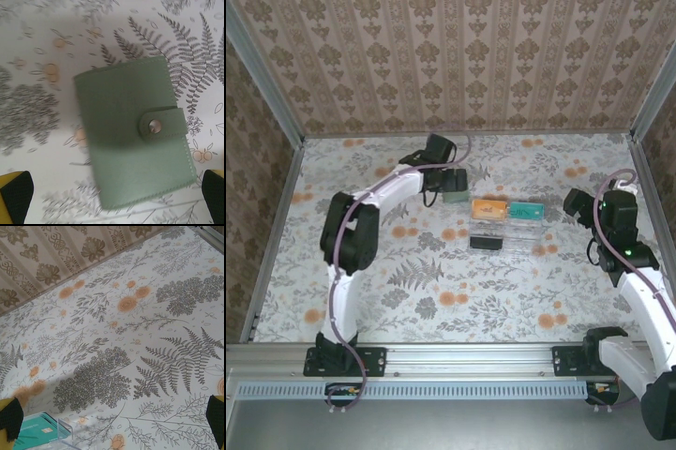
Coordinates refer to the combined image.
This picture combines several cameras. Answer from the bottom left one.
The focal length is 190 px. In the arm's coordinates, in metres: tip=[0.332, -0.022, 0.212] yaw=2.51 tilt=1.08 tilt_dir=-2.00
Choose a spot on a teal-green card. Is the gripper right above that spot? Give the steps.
Teal-green card: at (36, 431)
Spot straight below the gripper: (167, 440)
Offset right in the image ≈ -0.130 m
Offset up in the image ≈ 0.007 m
Image right, in the arm's axes = (cos(yaw), sin(yaw)) = (cos(2.51), sin(2.51)) = (-0.807, 0.590)
Image up, in the arm's axes = (-sin(yaw), cos(yaw)) = (-0.590, -0.807)
Move = offset right × image right + offset up × image up = -0.130 × (-0.807, 0.590) + 0.007 × (-0.590, -0.807) = (0.101, -0.082) m
Target = tip + move = (0.332, -0.022) + (0.101, -0.082) = (0.433, -0.104) m
Length of the move = √(0.101² + (-0.082)²) = 0.130 m
Lined up (within 0.02 m)? 0.130 ≥ 0.02, so no
